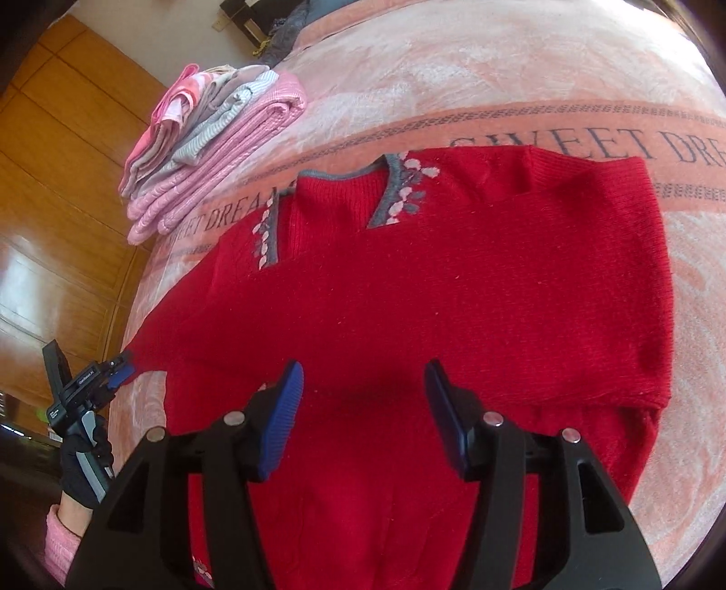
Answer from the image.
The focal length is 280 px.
range to the surface at column 400, row 417: 137 millimeters
viewer distance to the surface at column 453, row 181: 175 millimeters
estimated 3D distance, the surface at column 493, row 299 to the surface at column 272, row 450: 122 millimeters
